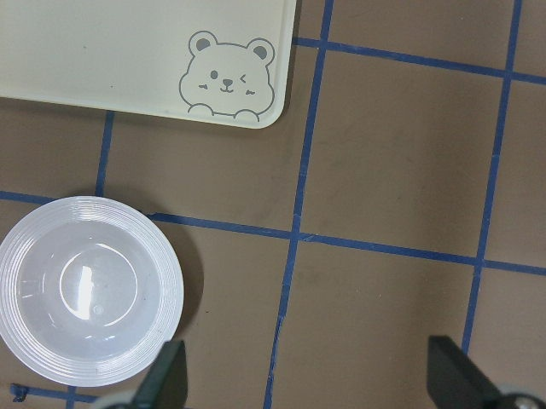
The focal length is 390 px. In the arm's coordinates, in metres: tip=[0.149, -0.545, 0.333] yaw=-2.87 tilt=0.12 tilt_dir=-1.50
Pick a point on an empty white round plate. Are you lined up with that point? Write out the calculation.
Empty white round plate: at (17, 290)
Spot straight below the gripper: (279, 258)
Offset right in the image: about -0.310 m
Offset up in the image: about -0.030 m
Image right, in the arm's axes = (cos(yaw), sin(yaw)) = (cos(-2.87), sin(-2.87)) = (-0.963, -0.268)
Image up, in the arm's axes = (-sin(yaw), cos(yaw)) = (0.268, -0.963)
Move = offset right * image right + offset up * image up = -0.310 * (-0.963, -0.268) + (-0.030) * (0.268, -0.963) = (0.290, 0.112) m
Target = tip + move = (0.149, -0.545) + (0.290, 0.112) = (0.439, -0.433) m
Length of the move = sqrt(0.290^2 + 0.112^2) = 0.311 m
Lined up (within 0.02 m)? 0.311 >= 0.02, so no
